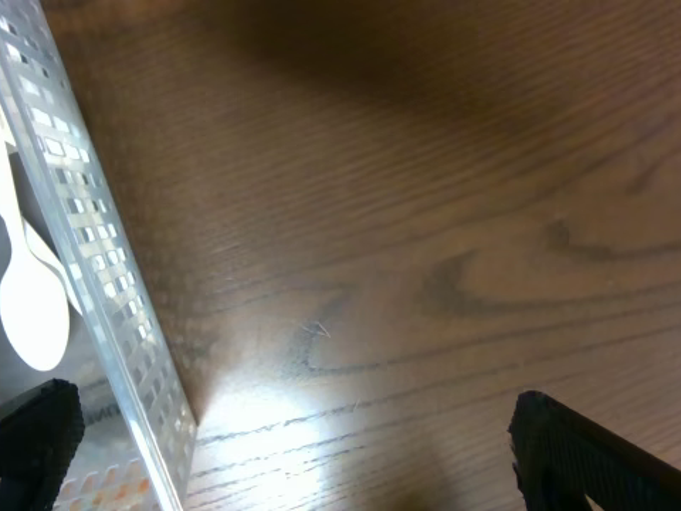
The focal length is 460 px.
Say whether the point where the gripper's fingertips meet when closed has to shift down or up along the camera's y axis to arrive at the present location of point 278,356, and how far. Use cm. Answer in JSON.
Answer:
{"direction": "down", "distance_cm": 2.6}

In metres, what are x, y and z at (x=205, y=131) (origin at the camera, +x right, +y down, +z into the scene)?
(-0.077, -0.070, 0.253)

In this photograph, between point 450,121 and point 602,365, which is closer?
point 450,121

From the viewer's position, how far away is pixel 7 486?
0.236ft

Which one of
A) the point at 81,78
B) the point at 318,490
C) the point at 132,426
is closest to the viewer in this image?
the point at 132,426

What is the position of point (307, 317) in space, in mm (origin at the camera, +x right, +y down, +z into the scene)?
(-20, 36, 273)

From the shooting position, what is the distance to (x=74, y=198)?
0.622 ft

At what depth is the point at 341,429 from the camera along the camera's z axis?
0.932 feet

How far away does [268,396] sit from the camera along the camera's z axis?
276 millimetres

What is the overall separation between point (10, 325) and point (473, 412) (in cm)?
27.5

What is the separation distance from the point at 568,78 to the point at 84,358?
322 mm

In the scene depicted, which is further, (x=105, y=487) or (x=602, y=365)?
(x=602, y=365)

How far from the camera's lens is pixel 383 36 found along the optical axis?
0.26m

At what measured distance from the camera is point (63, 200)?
169 mm

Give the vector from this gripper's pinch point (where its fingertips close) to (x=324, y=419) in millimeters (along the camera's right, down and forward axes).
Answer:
(0, 66, 188)

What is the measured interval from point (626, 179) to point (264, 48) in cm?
22.3

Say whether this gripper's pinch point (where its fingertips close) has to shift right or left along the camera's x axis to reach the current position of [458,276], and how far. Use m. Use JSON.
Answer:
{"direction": "right", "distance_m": 0.079}

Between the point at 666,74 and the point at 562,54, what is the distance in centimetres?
6.2

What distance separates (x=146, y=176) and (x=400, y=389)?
0.20 meters

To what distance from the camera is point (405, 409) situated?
0.944 ft

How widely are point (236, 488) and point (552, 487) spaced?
242 mm

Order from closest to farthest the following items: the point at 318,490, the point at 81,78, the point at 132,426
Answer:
the point at 132,426 < the point at 81,78 < the point at 318,490

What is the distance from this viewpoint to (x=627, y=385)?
30.4 centimetres

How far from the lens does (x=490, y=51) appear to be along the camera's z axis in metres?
0.27

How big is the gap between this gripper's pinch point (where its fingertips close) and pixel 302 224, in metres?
0.18

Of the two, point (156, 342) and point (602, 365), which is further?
point (602, 365)

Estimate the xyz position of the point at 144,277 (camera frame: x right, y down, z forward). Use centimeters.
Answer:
(-11.5, 1.3, 25.8)
